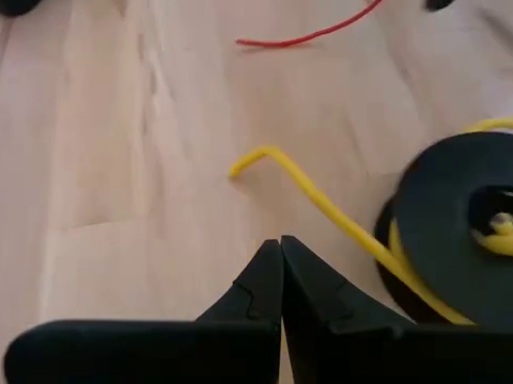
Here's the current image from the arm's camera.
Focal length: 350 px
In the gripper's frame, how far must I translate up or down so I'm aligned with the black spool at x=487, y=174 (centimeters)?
Move 2.3 cm up.

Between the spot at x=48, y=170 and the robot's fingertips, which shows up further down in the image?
In the image, the robot's fingertips appear further down.

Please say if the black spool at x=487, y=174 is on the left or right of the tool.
I'd say right.

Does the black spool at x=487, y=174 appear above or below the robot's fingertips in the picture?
In the picture, the black spool at x=487, y=174 is above the robot's fingertips.

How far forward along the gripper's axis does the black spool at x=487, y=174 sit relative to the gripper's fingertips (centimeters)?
Roughly 1.4 cm.

